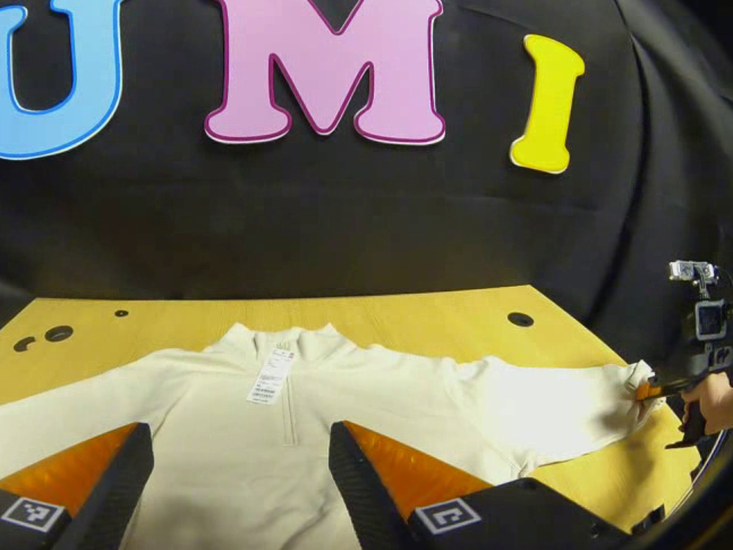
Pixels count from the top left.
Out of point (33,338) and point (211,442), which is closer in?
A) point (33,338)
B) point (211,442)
B
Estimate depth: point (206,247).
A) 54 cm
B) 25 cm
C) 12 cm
A
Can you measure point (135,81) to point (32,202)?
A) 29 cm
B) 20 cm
A
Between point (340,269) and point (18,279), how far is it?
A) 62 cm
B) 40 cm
A
